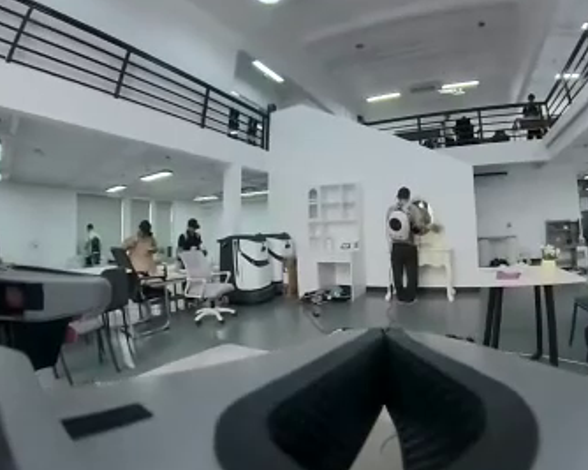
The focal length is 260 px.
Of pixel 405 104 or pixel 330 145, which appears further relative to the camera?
pixel 405 104

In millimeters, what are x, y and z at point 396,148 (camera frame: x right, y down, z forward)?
(1575, -1374, 3814)

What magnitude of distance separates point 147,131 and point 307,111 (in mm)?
2736

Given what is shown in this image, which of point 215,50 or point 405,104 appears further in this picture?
point 405,104

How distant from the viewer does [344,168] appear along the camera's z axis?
4.36 metres

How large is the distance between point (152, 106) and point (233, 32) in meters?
2.29

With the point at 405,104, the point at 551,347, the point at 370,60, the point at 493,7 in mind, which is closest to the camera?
the point at 551,347

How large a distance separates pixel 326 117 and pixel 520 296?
14.172ft

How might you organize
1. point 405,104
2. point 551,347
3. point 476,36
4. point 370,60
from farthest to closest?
point 405,104
point 370,60
point 476,36
point 551,347

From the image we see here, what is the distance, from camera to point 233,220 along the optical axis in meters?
4.70

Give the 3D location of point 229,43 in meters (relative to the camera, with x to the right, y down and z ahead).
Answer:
(-1.508, -3.647, 4.652)

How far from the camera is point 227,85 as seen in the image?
15.928 ft

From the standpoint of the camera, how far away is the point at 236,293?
4.05 meters

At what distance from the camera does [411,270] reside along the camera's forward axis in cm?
336.5

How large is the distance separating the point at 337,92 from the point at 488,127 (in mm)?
4687

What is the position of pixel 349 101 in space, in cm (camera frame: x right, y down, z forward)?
(158.9, -432.5, 781.2)

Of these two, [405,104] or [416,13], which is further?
[405,104]

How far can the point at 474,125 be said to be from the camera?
14.448 ft

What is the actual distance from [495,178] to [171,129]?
5970mm

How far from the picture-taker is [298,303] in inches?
157.81

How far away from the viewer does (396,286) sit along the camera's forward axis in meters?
3.52

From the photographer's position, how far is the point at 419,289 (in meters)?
3.89

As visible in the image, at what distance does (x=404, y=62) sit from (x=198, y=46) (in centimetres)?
490.5
